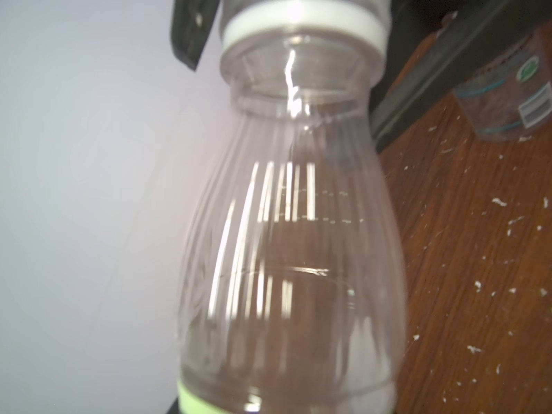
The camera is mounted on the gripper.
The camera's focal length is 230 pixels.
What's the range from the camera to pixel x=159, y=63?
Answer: 47.2 cm
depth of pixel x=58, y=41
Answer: 39.3 cm
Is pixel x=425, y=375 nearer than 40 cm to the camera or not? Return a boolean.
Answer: true
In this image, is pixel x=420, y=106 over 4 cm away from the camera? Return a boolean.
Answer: true
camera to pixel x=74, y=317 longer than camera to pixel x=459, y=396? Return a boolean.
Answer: true
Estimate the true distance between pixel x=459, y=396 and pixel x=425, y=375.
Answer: 2.9 cm
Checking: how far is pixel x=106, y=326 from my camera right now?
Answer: 47.3 cm
